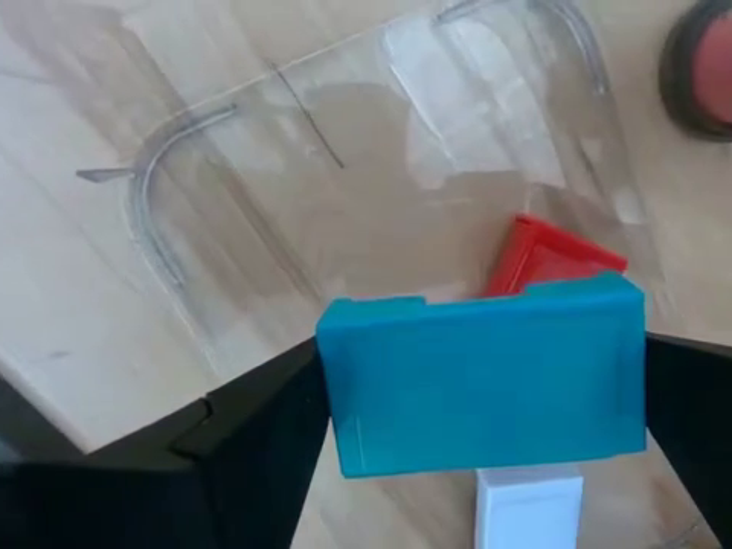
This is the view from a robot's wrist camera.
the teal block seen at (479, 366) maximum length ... 0.061m.
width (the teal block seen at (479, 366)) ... 0.034m.
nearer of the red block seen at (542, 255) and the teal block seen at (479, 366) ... The teal block.
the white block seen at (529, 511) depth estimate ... 0.175m.
